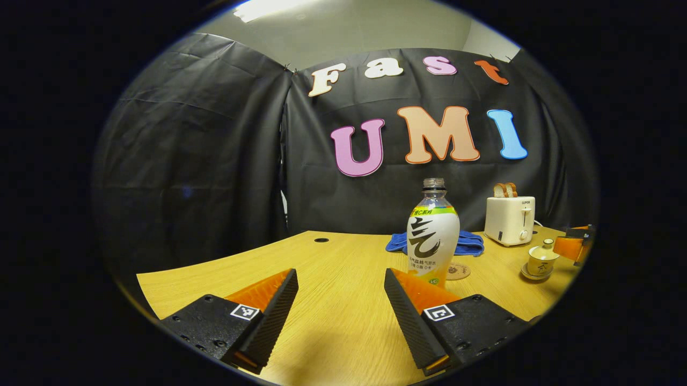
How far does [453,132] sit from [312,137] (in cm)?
73.0

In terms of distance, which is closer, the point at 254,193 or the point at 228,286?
the point at 228,286

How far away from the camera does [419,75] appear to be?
25.13 inches

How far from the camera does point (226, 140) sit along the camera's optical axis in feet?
2.029

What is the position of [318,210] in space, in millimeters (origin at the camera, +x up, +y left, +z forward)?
(-88, 141, 875)

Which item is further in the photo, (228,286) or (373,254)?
(373,254)

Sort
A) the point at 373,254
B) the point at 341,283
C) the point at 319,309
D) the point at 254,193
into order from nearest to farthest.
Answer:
the point at 319,309 < the point at 341,283 < the point at 373,254 < the point at 254,193

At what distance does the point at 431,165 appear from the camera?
0.674 meters

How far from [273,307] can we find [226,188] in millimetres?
749

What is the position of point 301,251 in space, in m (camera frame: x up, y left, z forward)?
(-0.218, 0.151, 0.547)

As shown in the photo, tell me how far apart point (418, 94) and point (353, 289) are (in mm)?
949

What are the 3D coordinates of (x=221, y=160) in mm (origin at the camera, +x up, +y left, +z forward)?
(183, 555, 608)

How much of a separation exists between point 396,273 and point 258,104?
104.2 cm

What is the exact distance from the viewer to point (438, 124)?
64.3cm

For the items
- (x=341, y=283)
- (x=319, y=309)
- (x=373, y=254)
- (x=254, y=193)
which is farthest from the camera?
(x=254, y=193)

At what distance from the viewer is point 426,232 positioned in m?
0.187

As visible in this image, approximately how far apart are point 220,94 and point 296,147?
563mm

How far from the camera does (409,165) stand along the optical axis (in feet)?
2.365

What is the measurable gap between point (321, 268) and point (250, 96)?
100.1cm

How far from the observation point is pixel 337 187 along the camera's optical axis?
33.88 inches

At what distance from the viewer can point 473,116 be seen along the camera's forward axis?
57.0 cm

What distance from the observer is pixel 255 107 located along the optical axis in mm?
725

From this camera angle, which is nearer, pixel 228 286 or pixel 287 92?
pixel 228 286
